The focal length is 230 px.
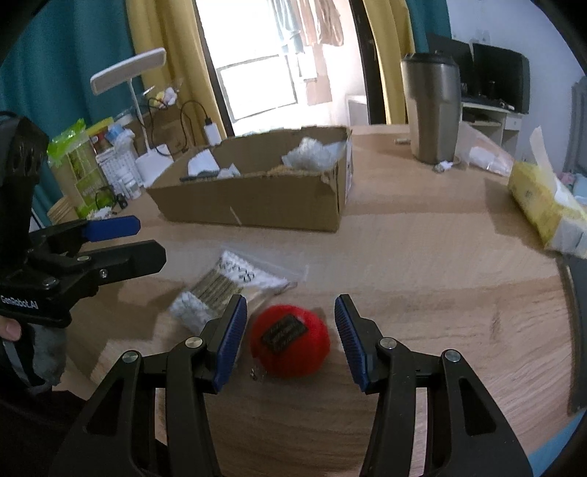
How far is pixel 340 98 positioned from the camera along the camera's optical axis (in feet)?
6.993

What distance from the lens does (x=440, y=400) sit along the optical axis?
48 mm

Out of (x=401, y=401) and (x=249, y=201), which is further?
(x=249, y=201)

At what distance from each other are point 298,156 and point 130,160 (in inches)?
18.55

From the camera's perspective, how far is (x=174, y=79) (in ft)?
1.681

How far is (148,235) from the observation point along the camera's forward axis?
29.9cm

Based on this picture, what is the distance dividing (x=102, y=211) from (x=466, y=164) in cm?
72.6

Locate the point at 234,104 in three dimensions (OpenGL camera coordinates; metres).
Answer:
(-0.578, 1.400, -1.995)

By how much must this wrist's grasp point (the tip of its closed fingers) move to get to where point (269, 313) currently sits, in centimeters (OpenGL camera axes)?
(-1.4, -0.8, -0.4)

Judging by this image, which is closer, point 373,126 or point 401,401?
point 401,401

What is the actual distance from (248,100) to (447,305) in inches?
96.93

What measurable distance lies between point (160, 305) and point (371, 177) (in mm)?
290

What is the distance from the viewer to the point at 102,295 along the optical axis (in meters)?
0.220

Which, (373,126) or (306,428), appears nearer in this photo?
(306,428)

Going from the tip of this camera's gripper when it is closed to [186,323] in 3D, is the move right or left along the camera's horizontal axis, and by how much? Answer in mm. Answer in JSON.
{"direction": "left", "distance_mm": 71}

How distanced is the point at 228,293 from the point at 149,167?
18.81 inches

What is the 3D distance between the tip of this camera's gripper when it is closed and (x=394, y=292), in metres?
0.080

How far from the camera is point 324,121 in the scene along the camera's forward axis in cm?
232.0

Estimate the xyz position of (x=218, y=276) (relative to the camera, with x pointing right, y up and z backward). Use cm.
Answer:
(-5.3, -2.6, -15.9)

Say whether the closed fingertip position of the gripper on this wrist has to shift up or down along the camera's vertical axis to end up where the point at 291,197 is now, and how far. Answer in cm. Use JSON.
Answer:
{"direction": "up", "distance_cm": 7.3}

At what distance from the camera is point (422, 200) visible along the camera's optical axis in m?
0.220

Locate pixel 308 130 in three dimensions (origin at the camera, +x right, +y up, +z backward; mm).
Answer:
(24, 140, -266)

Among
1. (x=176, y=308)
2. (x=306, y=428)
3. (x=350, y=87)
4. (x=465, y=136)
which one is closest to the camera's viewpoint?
(x=306, y=428)

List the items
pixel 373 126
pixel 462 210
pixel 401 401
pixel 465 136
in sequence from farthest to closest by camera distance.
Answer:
pixel 373 126
pixel 465 136
pixel 462 210
pixel 401 401

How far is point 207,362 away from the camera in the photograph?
70mm

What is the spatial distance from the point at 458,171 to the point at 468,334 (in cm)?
24.5

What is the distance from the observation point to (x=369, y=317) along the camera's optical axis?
0.143 m
